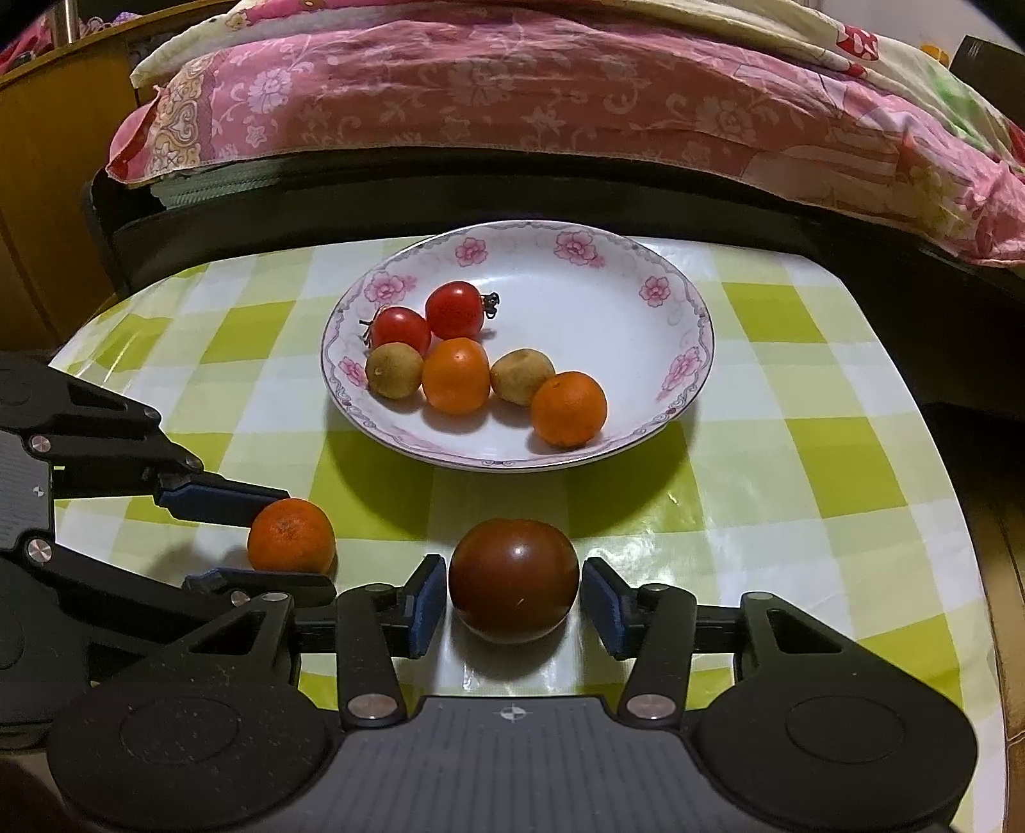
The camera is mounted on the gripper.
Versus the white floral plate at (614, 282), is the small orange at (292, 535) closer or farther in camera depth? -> closer
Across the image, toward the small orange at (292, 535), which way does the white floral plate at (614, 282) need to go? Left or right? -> left
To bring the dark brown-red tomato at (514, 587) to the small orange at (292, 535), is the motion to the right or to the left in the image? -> left
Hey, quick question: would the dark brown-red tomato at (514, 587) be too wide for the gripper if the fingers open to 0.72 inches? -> Yes.
